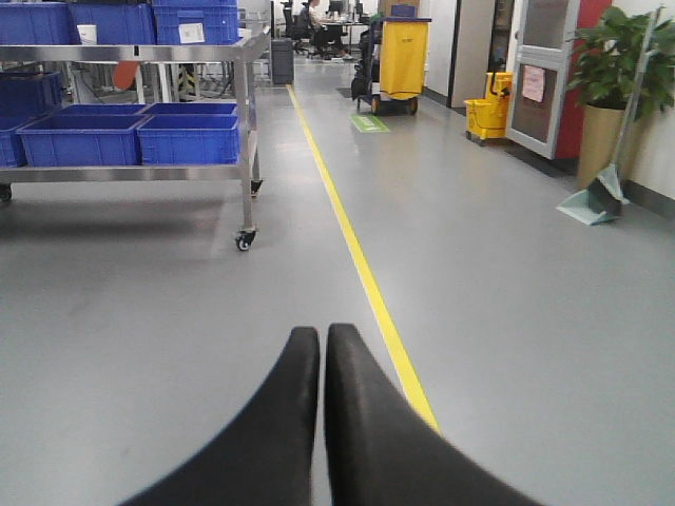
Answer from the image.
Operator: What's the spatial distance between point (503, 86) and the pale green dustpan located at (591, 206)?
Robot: 1.49 metres
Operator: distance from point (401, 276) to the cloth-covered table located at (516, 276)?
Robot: No cloth-covered table in view, so I can't say.
